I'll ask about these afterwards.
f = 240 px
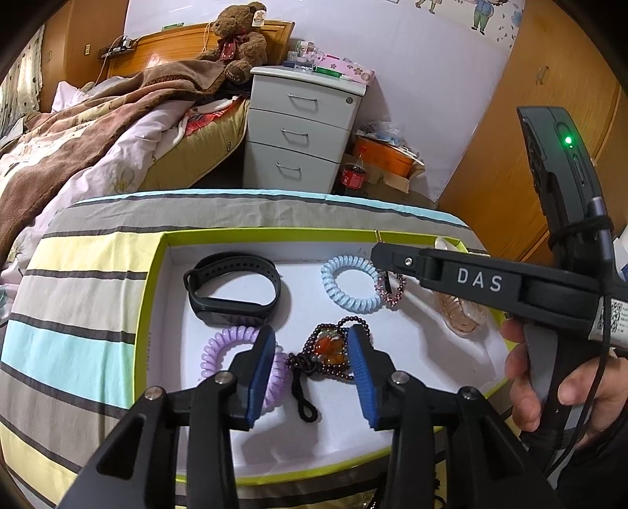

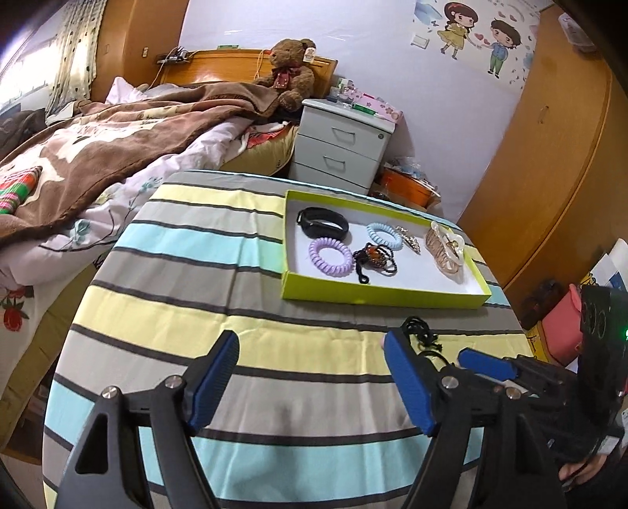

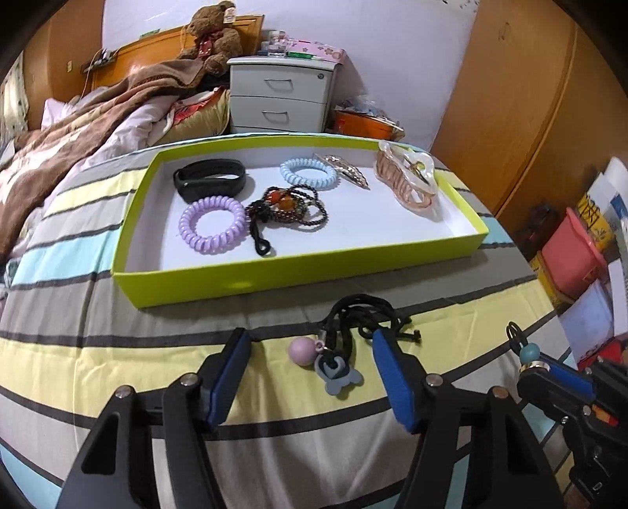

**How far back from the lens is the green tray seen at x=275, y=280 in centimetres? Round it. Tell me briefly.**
Close to 13 cm.

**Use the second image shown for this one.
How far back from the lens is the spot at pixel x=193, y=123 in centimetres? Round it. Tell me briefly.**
The camera is 64 cm from the spot at pixel x=193, y=123.

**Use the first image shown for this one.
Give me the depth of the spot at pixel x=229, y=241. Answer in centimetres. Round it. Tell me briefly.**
Somewhere near 16 cm.

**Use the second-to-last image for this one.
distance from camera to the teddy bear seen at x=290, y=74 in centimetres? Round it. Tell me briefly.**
89 cm.

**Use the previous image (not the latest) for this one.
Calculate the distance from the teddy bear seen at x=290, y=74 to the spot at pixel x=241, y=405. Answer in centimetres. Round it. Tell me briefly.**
Estimated: 129 cm.

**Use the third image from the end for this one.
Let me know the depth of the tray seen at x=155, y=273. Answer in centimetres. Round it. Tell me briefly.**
That's 13 cm.

